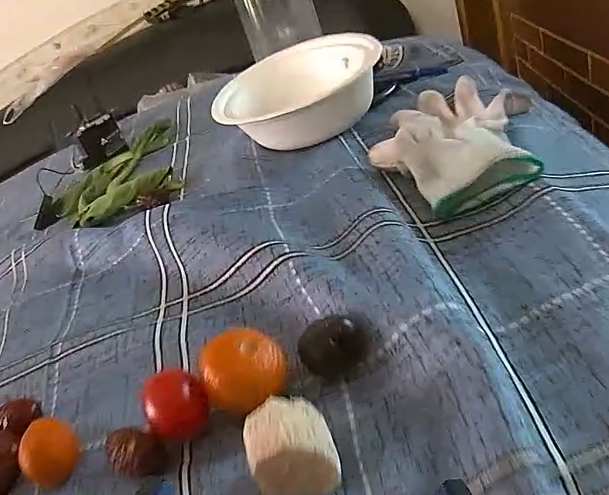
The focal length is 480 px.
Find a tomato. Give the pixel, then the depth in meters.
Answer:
[176,402], 0.174 meters

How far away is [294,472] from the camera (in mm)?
141

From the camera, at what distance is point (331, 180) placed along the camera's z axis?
1.015ft

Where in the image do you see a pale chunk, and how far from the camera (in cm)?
(292, 456), 13.9 cm

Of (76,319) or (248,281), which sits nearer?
(248,281)

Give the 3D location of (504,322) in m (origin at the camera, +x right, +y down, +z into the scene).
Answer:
(0.085, 0.029, 0.189)

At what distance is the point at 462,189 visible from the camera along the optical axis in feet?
0.83

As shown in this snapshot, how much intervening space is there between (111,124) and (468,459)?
55.0cm

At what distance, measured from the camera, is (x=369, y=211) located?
0.832 ft

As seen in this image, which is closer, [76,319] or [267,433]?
[267,433]

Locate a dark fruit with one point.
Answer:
(333, 347)

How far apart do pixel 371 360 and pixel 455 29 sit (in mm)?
1538

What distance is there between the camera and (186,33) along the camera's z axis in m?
1.26

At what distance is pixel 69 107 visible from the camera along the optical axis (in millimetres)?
1293

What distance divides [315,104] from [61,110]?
1.26 meters

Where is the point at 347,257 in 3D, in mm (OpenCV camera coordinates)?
(22, 5, 240)

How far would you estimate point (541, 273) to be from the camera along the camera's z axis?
199 mm

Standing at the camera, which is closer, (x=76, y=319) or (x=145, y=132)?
(x=76, y=319)

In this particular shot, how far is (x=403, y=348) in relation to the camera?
177 millimetres

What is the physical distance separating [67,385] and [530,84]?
1.01 m
